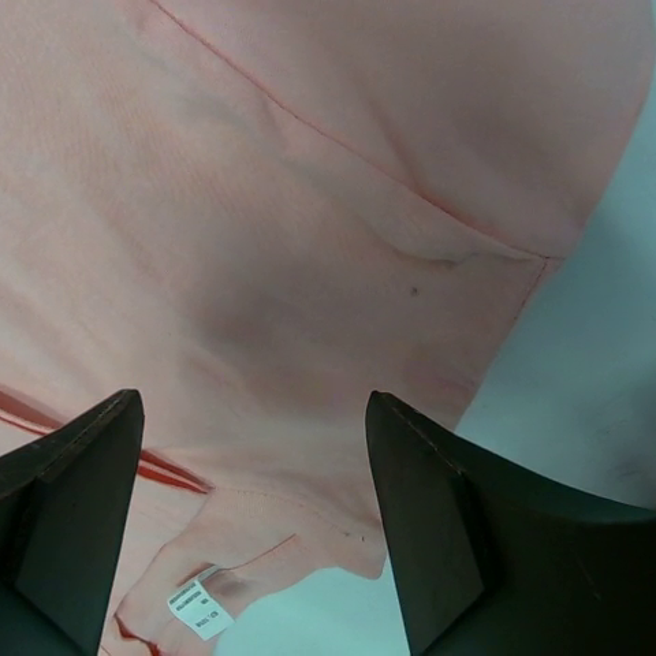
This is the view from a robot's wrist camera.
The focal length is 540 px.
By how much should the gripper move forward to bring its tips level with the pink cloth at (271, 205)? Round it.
0.04 m
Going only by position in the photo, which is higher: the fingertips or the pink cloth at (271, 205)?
the pink cloth at (271, 205)
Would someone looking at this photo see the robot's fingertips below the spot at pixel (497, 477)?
no
